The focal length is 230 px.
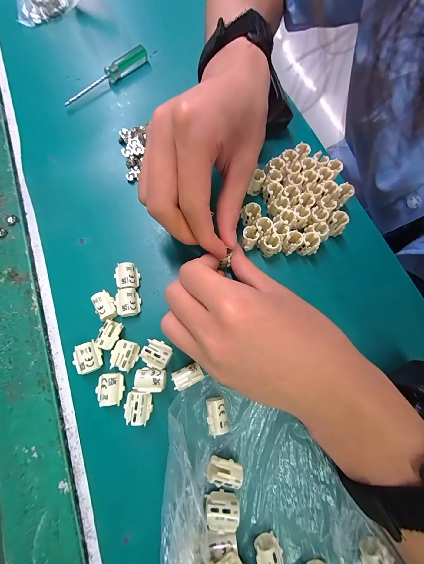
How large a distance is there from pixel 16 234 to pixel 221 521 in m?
0.282

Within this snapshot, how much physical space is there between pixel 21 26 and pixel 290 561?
0.604m

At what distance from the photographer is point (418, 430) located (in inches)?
4.95

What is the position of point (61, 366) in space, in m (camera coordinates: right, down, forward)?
(-0.121, 0.068, 0.186)

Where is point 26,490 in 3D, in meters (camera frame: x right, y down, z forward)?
(-0.128, 0.145, 0.160)

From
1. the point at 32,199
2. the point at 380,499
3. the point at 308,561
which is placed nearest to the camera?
the point at 380,499

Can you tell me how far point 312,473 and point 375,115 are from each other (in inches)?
12.81

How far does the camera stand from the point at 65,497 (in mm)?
159

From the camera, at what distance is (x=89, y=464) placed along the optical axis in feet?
0.546

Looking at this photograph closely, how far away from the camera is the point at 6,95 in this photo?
0.867ft

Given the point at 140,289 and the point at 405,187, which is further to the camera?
the point at 405,187

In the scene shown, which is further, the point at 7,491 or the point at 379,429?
the point at 7,491

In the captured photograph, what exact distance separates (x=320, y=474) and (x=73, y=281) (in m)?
0.247

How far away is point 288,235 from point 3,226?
0.262 m

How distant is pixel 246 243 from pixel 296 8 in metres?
0.275

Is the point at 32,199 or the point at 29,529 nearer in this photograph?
the point at 29,529

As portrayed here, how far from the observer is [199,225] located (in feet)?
0.529

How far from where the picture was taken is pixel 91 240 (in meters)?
0.217

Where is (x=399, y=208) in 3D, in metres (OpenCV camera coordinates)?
(0.201, -0.079, 0.248)

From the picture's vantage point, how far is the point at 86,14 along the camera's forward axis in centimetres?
30.8

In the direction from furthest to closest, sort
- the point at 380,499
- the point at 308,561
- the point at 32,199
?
1. the point at 32,199
2. the point at 308,561
3. the point at 380,499

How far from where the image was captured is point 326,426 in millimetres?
143

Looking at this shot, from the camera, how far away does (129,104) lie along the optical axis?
0.268 meters
